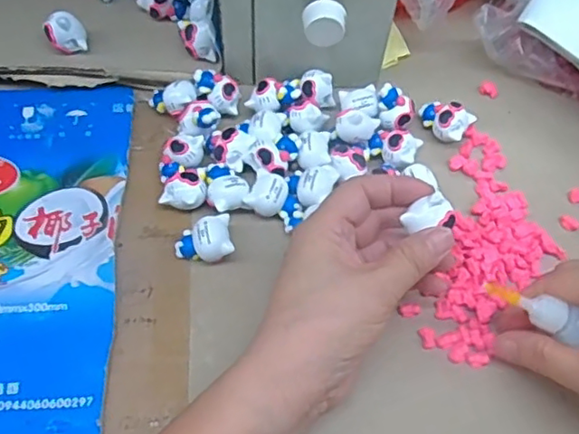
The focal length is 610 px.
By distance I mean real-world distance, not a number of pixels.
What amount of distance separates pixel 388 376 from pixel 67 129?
255 mm

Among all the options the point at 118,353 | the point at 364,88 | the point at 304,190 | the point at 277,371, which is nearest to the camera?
the point at 277,371

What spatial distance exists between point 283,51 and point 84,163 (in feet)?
0.488

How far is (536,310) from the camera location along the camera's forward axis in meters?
0.303

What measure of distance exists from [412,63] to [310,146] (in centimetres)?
12.4

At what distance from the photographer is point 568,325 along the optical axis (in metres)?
0.299

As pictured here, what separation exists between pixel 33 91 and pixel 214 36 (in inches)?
5.07

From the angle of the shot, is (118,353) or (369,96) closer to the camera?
(118,353)

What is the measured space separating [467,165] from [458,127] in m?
0.025

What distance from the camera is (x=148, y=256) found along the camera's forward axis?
35.6 cm

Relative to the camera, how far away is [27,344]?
326 mm

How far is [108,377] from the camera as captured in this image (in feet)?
1.047

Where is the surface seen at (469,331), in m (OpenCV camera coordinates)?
(0.100, 0.063, 0.336)

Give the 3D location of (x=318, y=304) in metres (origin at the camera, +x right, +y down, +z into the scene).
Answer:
(0.013, 0.040, 0.277)

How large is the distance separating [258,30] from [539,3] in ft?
0.611

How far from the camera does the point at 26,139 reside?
39.2cm

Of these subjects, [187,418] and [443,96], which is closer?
[187,418]

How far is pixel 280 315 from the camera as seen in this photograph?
0.278m

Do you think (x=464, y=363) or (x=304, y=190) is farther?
(x=304, y=190)

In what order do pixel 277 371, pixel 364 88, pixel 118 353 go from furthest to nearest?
pixel 364 88, pixel 118 353, pixel 277 371

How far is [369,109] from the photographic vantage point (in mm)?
396

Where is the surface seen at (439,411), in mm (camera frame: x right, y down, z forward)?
(80, 104, 324)

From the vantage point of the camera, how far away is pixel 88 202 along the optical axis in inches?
14.51
